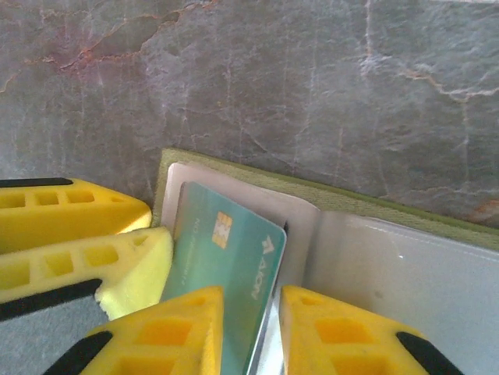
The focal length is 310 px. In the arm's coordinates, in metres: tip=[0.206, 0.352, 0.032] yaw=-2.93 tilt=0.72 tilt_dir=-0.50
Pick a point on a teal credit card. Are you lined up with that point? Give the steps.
Teal credit card: at (225, 242)
Spot straight below the gripper: (254, 299)
Gap right in the image ≈ -0.013 m
Gap up in the image ≈ 0.016 m
Image right, in the arm's axes = (cos(yaw), sin(yaw)) = (cos(-2.93), sin(-2.93)) = (-0.978, -0.210)
Image up, in the arm's axes = (-sin(yaw), cos(yaw)) = (0.210, -0.978)
Move = gap right * image right + gap up * image up = -0.013 * (-0.978, -0.210) + 0.016 * (0.210, -0.978) = (0.016, -0.013) m
Goal = tip + move = (0.206, 0.352) + (0.016, -0.013) = (0.222, 0.339) m
Length of the move = sqrt(0.016^2 + (-0.013)^2) = 0.021 m
Lined up (within 0.02 m)? 0.021 >= 0.02, so no
